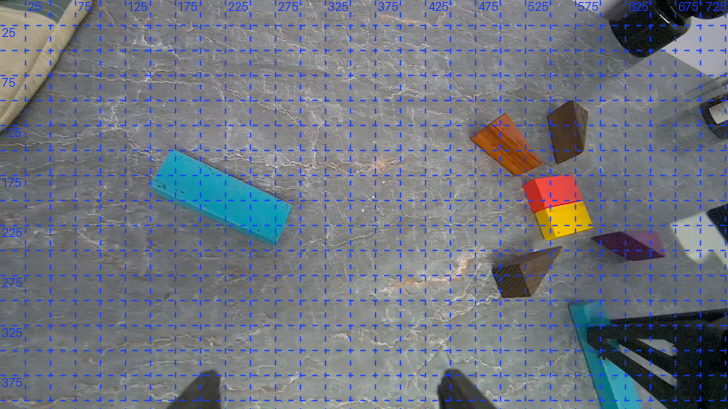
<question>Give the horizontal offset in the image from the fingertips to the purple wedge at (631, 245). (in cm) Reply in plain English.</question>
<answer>About 32.9 centimetres to the right.</answer>
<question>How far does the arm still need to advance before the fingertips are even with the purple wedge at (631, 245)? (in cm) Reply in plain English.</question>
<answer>20.8 centimetres more.</answer>
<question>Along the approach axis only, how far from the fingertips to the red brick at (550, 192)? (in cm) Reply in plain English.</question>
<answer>22.2 centimetres.</answer>
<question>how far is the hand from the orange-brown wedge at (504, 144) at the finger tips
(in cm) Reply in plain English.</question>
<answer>The fingertips are 29.6 centimetres from the orange-brown wedge at (504, 144).</answer>
